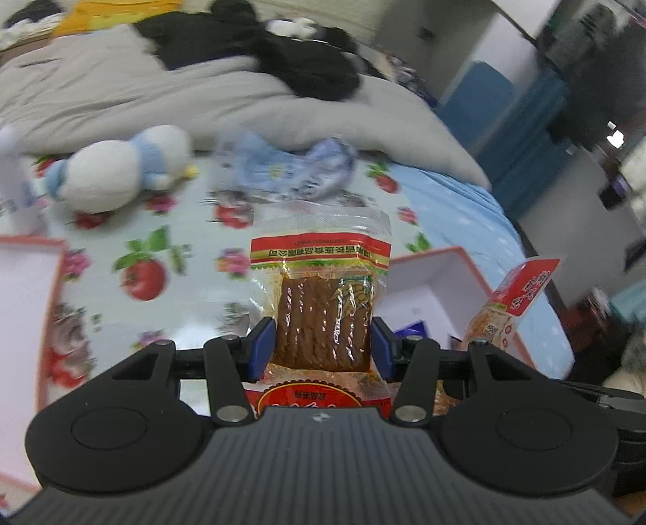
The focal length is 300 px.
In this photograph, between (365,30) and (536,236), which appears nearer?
(365,30)

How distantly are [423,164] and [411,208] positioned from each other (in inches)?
8.01

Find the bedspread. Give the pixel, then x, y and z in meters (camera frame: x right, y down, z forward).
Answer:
(161,226), at (-0.260, -0.043, 0.435)

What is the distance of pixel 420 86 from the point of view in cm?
174.9

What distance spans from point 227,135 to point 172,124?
4.39 inches

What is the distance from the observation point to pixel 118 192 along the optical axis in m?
0.36

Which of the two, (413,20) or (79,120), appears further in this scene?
(413,20)

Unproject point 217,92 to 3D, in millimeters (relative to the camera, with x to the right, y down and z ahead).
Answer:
(-225, -341, 549)

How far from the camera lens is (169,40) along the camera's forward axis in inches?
25.86

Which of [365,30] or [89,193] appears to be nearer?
[89,193]

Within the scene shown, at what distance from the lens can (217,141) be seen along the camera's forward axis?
50.6 cm

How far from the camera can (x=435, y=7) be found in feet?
4.74

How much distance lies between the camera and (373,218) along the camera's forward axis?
0.610 ft

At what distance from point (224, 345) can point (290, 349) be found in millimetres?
58

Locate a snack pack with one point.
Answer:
[321, 290]

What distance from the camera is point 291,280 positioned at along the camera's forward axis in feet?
0.55

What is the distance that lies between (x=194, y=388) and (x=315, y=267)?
263 millimetres

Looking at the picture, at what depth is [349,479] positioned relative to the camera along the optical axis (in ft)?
0.14

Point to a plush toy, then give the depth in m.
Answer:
(121, 177), 0.359 m

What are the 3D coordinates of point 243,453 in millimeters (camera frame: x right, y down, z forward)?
(-15, 38, 47)
